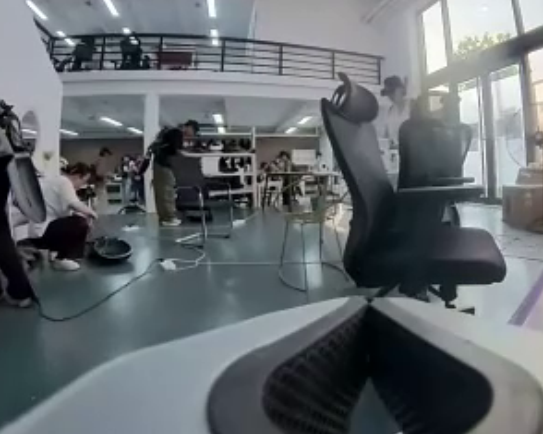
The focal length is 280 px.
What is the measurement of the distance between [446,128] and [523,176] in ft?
8.84

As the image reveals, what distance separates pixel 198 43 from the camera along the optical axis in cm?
560.2

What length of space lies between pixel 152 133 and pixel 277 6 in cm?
377.2

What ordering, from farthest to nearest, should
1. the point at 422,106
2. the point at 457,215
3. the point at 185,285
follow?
1. the point at 185,285
2. the point at 457,215
3. the point at 422,106

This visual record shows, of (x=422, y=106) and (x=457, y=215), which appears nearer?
(x=422, y=106)

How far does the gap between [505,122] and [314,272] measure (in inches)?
146.46

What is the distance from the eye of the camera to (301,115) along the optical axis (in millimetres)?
6356

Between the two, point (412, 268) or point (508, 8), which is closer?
point (412, 268)

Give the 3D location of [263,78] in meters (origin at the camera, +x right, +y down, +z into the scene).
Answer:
(-0.276, -2.701, 5.199)

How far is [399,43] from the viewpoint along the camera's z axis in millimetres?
4904

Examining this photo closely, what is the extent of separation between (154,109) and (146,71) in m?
0.75

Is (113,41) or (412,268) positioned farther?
(113,41)

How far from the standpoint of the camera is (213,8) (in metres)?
5.81

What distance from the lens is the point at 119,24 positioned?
6070 millimetres

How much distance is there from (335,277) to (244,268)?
76.3 cm

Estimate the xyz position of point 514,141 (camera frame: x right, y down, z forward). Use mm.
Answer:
(3483, -1022, 2931)

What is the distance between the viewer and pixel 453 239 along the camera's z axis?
89.6 cm

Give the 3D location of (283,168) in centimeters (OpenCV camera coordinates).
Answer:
(24.9, -108.8, 640.0)

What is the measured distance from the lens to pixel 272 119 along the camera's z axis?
6573 mm

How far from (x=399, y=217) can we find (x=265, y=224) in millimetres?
3189

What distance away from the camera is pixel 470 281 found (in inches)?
27.39

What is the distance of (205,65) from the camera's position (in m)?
5.47

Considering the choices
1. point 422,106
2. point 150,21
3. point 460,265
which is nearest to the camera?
point 460,265
